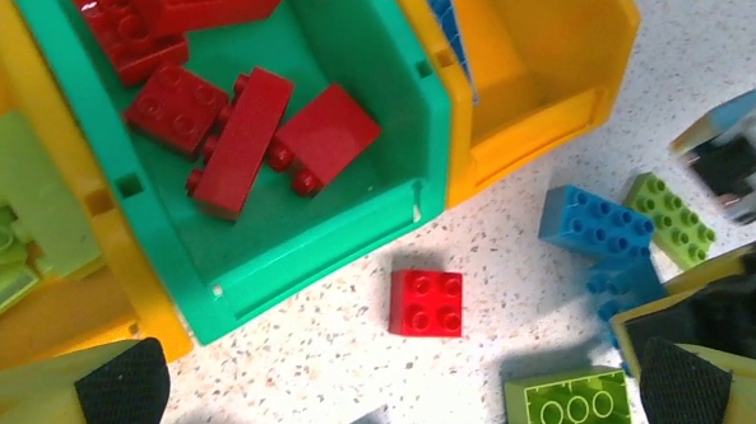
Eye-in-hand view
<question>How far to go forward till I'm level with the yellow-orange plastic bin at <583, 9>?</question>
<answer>205 millimeters</answer>
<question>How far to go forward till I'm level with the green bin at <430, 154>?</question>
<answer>122 millimeters</answer>
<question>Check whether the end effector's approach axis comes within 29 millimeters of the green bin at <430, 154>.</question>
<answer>yes</answer>
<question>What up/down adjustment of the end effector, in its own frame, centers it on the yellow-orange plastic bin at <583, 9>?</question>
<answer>38 millimeters up</answer>
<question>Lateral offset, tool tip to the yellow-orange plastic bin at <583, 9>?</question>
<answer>92 millimeters right</answer>
